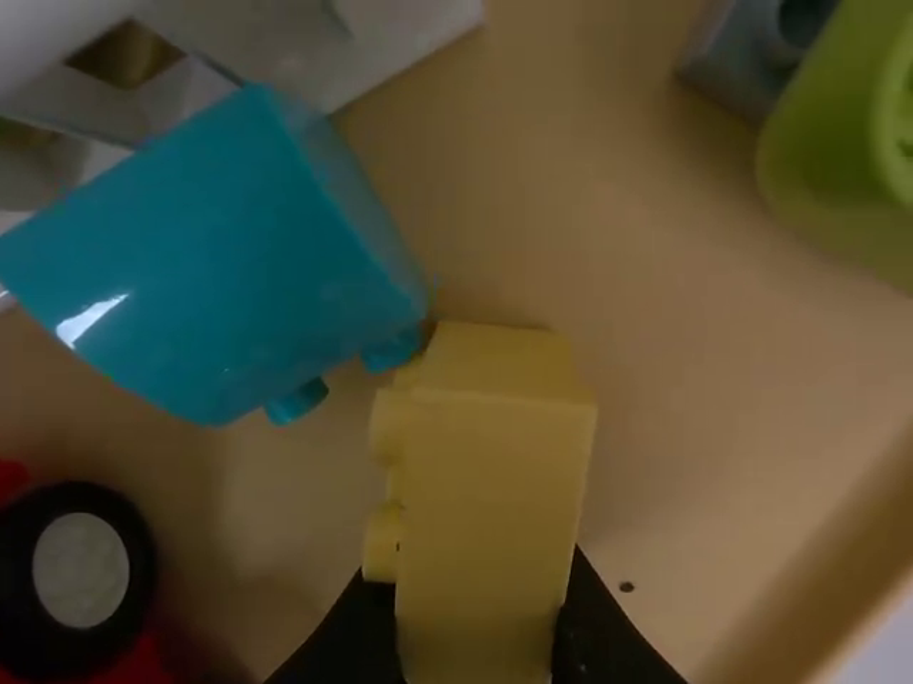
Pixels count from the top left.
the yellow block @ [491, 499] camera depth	5.9 cm
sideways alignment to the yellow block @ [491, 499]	right: 0.2 cm
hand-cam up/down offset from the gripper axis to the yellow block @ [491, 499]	up: 3.2 cm
